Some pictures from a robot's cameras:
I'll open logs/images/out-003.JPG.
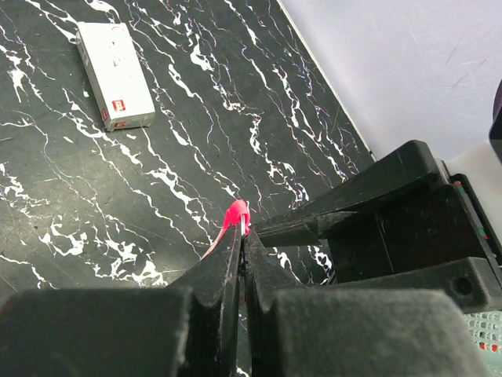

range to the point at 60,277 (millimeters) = 311
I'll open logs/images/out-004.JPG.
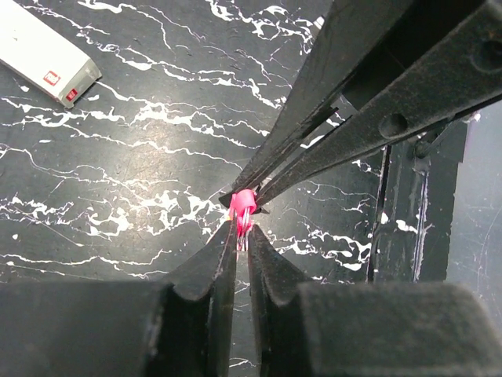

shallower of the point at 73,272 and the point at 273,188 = point at 273,188
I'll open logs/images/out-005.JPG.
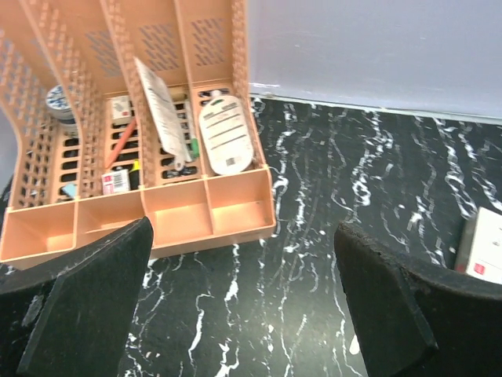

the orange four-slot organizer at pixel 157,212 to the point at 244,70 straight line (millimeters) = 234
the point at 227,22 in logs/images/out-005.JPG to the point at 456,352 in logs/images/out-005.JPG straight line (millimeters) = 512
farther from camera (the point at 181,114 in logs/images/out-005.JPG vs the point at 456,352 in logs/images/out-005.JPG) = point at 181,114 in logs/images/out-005.JPG
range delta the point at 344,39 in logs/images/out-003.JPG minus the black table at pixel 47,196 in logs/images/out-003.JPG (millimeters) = 271
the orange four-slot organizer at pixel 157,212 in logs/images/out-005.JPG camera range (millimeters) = 429
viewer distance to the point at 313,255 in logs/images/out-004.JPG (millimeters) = 389
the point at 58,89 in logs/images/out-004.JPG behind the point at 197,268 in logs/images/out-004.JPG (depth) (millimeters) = 210
